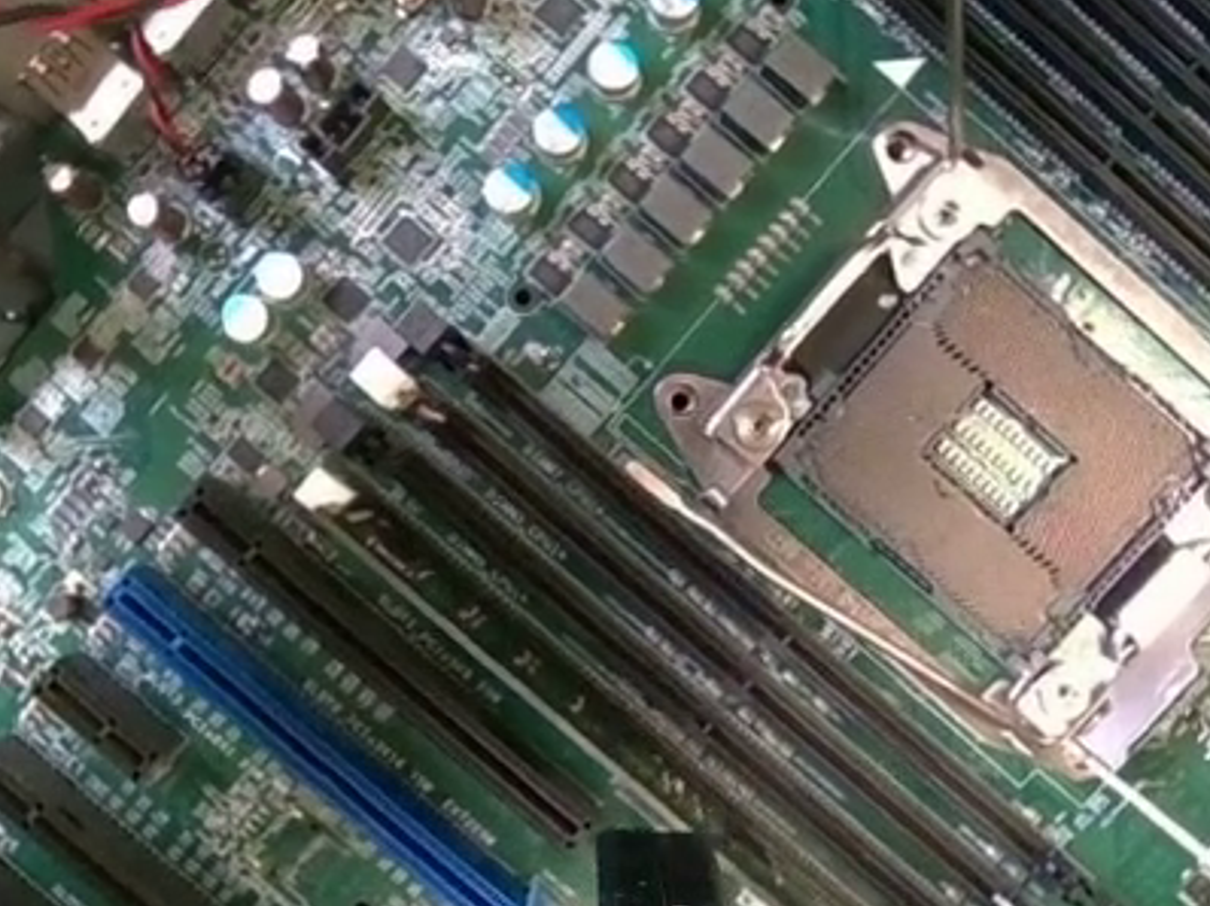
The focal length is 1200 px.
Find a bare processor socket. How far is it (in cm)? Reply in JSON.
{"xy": [1004, 442], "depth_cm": 20.6}
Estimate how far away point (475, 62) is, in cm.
20.5
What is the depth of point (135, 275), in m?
0.210
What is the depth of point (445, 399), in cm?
20.7
